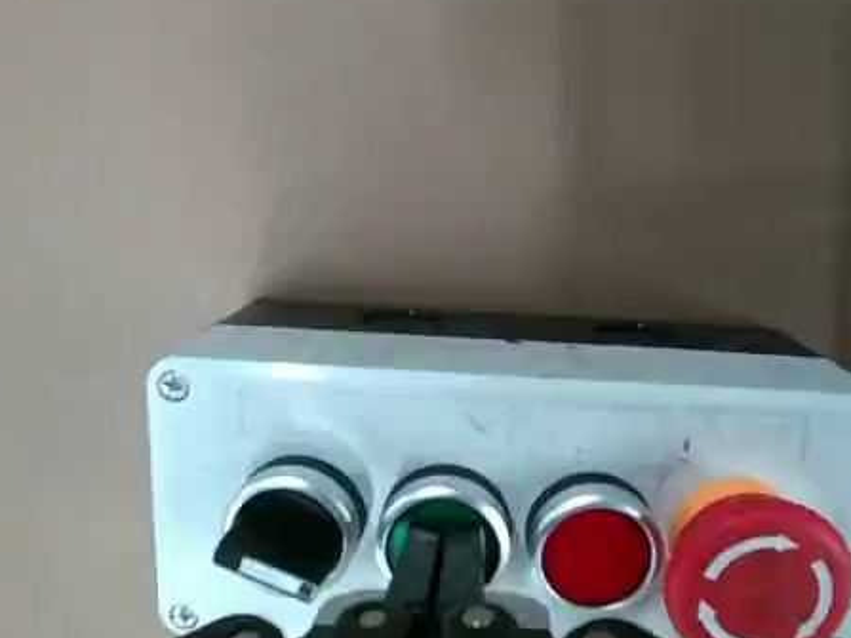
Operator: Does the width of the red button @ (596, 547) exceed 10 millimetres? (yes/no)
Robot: Yes
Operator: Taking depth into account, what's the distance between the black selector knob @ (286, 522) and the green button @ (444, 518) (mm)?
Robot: Around 33 millimetres, point to point.
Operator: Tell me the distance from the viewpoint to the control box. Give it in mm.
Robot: The camera is 166 millimetres from the control box.
